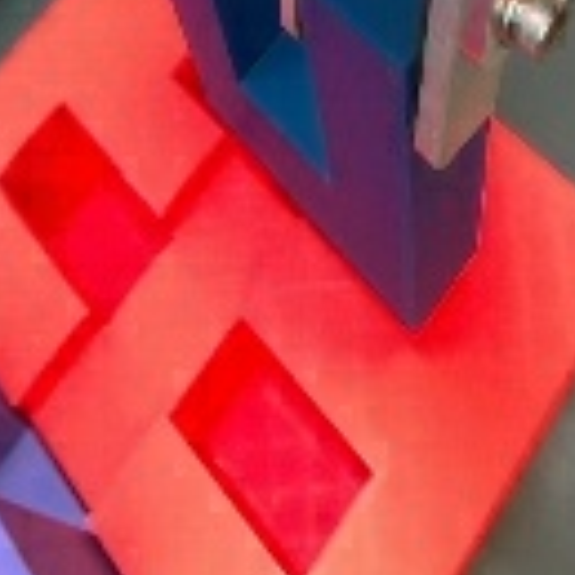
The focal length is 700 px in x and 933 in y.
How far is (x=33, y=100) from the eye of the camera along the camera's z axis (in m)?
0.282

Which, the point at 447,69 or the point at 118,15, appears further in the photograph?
the point at 118,15

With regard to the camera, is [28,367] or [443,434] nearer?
[443,434]

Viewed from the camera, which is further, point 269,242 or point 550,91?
point 550,91

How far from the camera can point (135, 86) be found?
0.274 meters

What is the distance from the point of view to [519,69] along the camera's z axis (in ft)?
0.993

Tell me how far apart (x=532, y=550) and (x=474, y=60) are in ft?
0.570

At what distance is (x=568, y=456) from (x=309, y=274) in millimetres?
110

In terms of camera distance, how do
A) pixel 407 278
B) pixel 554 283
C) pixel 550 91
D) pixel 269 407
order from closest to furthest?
1. pixel 407 278
2. pixel 554 283
3. pixel 269 407
4. pixel 550 91

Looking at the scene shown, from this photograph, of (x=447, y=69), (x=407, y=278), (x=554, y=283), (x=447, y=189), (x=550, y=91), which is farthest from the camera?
(x=550, y=91)

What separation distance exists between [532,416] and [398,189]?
0.081 metres

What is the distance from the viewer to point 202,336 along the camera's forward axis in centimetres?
24.9

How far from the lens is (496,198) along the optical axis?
0.231 m

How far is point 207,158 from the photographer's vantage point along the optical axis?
26.0cm

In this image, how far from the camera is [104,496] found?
0.759 feet

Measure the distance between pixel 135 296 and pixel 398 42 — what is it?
0.502 feet

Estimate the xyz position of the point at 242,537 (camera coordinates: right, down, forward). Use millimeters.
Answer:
(-13, 56, 219)

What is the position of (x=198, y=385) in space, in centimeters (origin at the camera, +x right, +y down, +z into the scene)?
(-3.1, 2.5, 25.0)

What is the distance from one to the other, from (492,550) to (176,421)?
0.118 meters

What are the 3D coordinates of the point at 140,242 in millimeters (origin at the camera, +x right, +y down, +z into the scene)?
(-61, -15, 300)

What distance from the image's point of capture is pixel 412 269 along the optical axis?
0.190m

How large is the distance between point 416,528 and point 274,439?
7.3 centimetres

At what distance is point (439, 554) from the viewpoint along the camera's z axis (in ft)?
0.674
